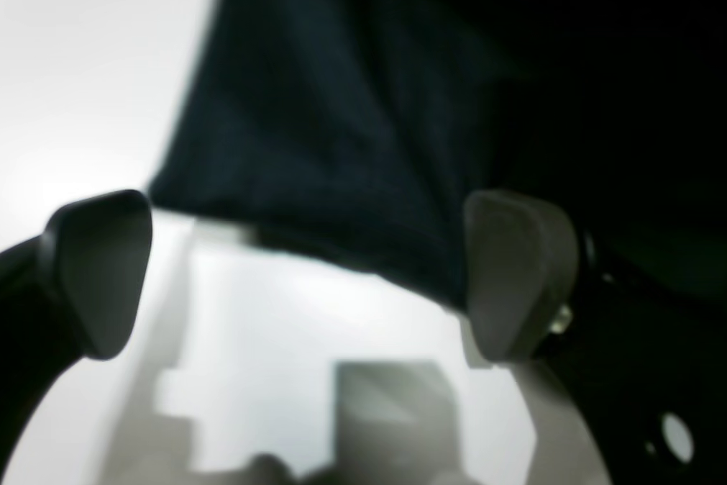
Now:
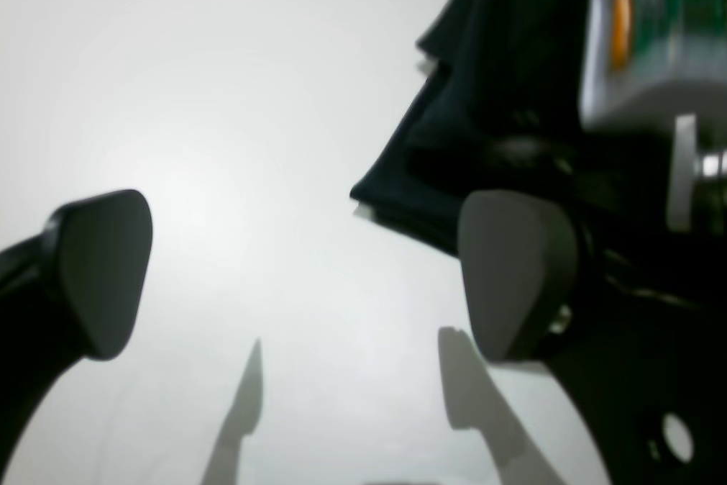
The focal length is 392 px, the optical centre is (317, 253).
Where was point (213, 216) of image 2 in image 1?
out of view
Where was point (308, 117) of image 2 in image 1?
[60, 52]
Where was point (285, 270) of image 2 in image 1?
hidden
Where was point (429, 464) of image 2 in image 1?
out of view
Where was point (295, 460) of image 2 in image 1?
out of view
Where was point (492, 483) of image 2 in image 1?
out of view
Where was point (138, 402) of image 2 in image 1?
out of view
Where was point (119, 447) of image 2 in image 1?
out of view
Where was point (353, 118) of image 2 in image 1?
[131, 43]
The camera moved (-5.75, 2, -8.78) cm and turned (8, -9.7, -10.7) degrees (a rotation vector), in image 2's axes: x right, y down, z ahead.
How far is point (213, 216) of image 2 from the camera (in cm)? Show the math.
In image 1: out of view, so can't triangulate
Estimated depth ≈ 26.2 cm
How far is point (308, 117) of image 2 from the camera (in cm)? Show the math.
In image 1: (60, 52)
Lens distortion: small
Corrected for the turn = (60, 52) rotated by (-8, 9.7, 10.7) degrees = (188, 98)
Shift in x = 188 - 308 = -120 px
Pixels from centre = 188 - 317 = -129 px
Depth = (focal length × move right - pixels from centre × move ahead) / shift = (392 × (-5.75) - (-129) × (-8.78)) / (-120) = (-2254 - 1132.62) / (-120) = -3386.62 / (-120) = 28.2 cm
